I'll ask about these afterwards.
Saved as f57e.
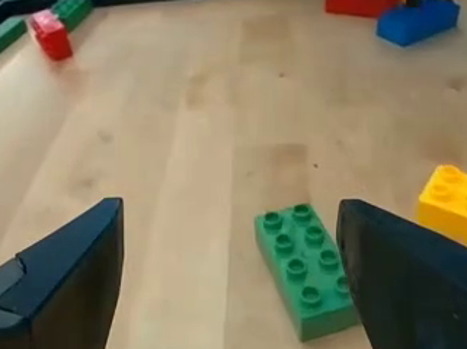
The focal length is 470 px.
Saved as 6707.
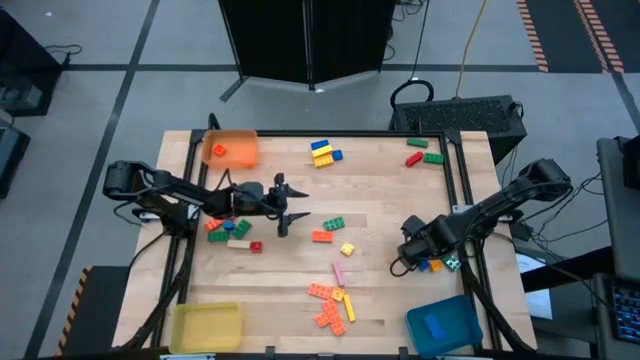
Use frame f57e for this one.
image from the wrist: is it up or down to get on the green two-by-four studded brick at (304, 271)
down
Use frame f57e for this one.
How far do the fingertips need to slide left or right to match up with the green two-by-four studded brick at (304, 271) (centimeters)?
right: 4cm
